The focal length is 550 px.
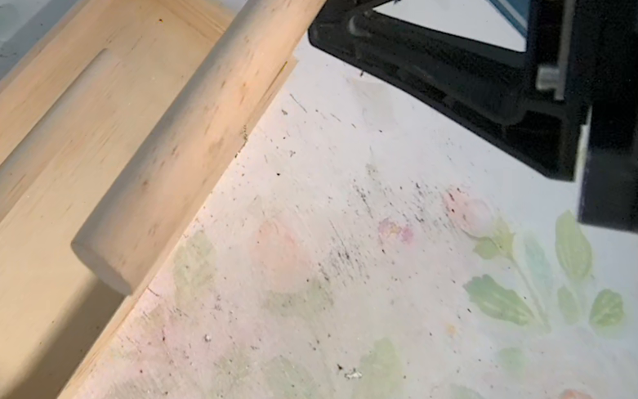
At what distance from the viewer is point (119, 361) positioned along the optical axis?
33.5cm

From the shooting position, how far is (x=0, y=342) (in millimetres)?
304

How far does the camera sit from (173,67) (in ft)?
1.31

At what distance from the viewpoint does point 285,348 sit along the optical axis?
1.270 ft

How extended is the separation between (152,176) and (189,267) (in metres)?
0.26

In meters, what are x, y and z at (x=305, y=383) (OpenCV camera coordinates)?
(-0.014, 0.109, 0.387)

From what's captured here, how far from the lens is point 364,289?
42.4 cm

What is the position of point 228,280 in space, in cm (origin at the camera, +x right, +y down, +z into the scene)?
(-6.2, 5.2, 38.1)

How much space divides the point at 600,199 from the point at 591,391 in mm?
377

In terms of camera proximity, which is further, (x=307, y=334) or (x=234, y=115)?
(x=307, y=334)

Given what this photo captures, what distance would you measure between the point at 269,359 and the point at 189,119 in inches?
10.94

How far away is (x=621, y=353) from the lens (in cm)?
50.2

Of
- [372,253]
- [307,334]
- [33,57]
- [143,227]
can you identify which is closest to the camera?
[143,227]

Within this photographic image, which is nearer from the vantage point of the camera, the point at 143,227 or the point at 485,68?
the point at 143,227

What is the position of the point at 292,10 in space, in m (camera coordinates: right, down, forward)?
(-0.007, -0.047, 0.148)

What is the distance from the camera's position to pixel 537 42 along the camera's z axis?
15.2cm

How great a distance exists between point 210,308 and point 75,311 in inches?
3.47

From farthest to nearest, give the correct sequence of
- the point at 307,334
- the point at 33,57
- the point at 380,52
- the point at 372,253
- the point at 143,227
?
the point at 372,253 → the point at 307,334 → the point at 33,57 → the point at 380,52 → the point at 143,227

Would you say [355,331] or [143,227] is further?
[355,331]

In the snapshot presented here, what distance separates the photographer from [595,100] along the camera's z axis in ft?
0.48

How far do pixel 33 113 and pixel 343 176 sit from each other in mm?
235

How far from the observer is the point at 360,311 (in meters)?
0.42

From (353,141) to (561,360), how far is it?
0.655ft
